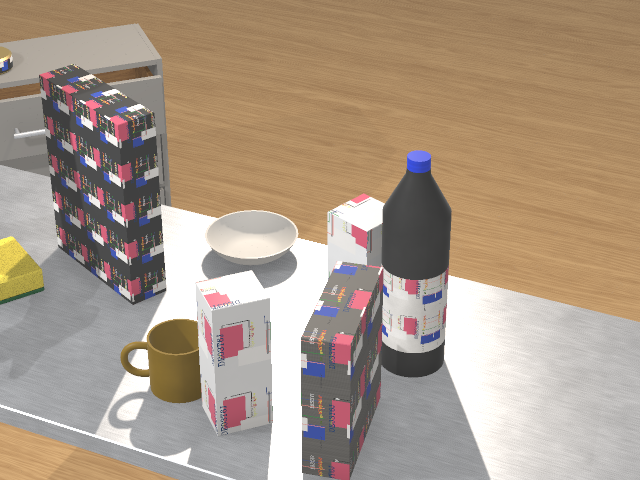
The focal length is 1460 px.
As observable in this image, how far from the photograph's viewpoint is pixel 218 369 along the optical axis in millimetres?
1788

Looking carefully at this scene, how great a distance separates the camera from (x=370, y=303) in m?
1.748

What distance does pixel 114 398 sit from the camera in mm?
1909

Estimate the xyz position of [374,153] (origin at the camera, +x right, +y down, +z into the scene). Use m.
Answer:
(0.164, -0.260, 4.396)

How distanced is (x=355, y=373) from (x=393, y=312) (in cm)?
20.7

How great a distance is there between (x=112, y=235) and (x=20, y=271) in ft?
0.495

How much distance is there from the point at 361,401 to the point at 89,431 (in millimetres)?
354

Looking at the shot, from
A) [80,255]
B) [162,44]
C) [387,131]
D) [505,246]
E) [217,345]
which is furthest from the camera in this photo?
[162,44]

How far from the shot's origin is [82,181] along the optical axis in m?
2.084

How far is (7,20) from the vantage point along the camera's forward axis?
5.267 m

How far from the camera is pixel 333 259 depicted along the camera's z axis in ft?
6.424

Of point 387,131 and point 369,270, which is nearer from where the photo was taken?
point 369,270

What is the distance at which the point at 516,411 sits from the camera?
1884mm

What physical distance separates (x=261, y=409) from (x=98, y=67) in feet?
4.751

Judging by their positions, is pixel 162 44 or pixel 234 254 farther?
pixel 162 44

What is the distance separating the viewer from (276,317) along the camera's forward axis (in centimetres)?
206.7

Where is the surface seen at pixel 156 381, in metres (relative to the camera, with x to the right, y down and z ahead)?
(-0.212, 0.184, 1.896)
